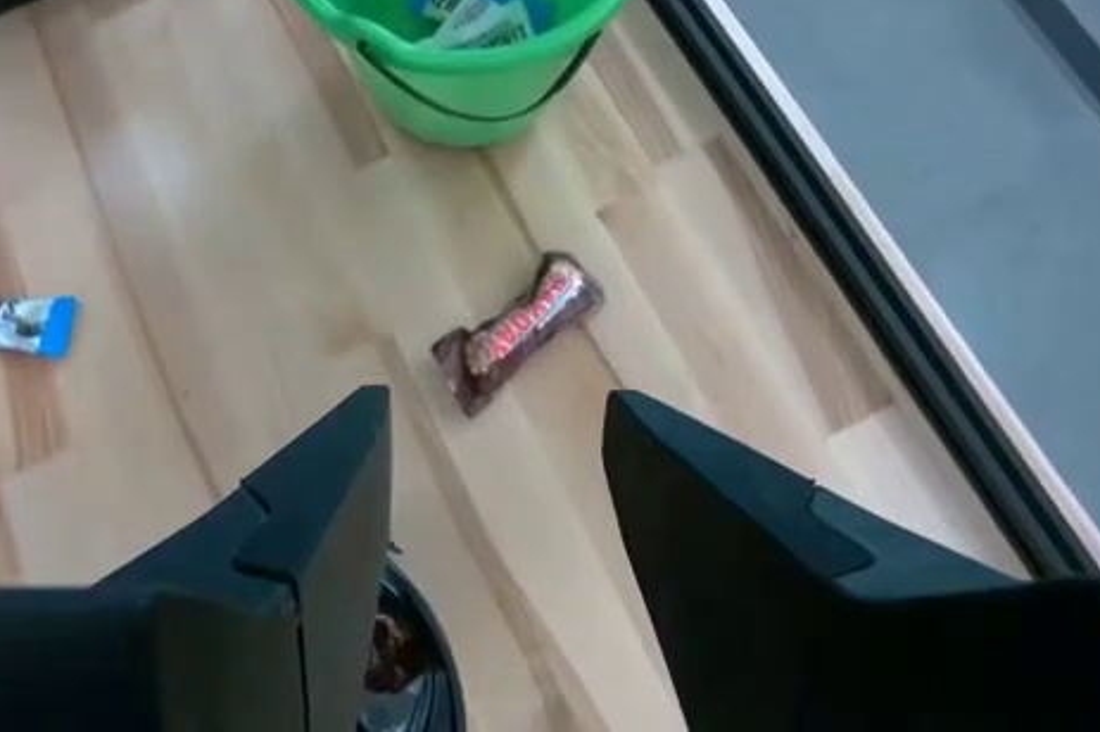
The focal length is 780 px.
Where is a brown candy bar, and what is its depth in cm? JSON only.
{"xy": [481, 355], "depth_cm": 39.3}
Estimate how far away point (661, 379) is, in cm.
40.6
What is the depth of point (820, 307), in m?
0.414
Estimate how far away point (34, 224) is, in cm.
44.5
